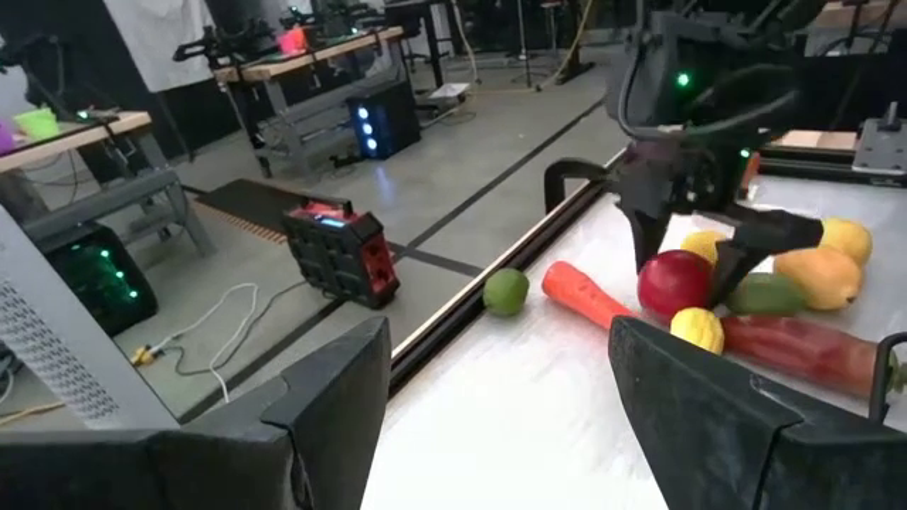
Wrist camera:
A person facing the same way as the camera: which side of the round green fruit @ 505,292 is the yellow fruit @ 826,274 on for them, left or right?

right

Sweeping your gaze from the left side of the picture, which of the yellow fruit @ 826,274 or the round green fruit @ 505,292 would you notice later?

the yellow fruit

